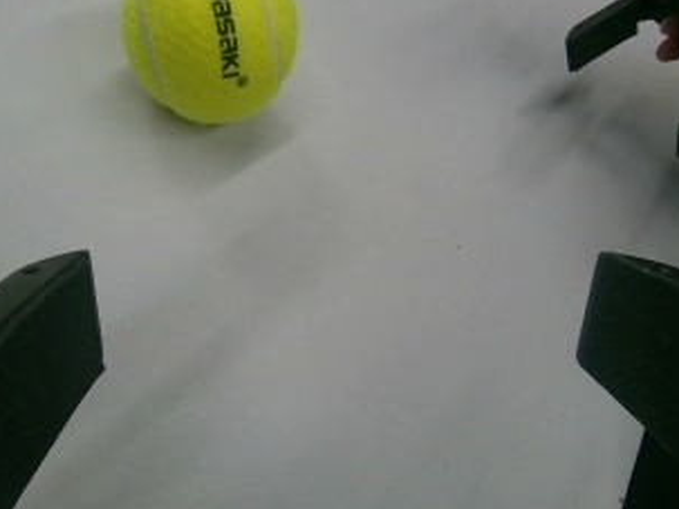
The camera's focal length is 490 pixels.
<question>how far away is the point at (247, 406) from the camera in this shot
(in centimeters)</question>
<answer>roughly 16.0cm</answer>
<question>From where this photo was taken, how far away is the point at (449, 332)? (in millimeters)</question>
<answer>roughly 209mm</answer>
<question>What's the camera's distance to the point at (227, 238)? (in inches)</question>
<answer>roughly 7.3in</answer>
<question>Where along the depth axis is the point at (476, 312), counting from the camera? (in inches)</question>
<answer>roughly 8.7in</answer>
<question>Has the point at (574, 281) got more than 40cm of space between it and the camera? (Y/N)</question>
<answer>N</answer>
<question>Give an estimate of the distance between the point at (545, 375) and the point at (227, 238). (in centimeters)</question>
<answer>roughly 14.9cm</answer>
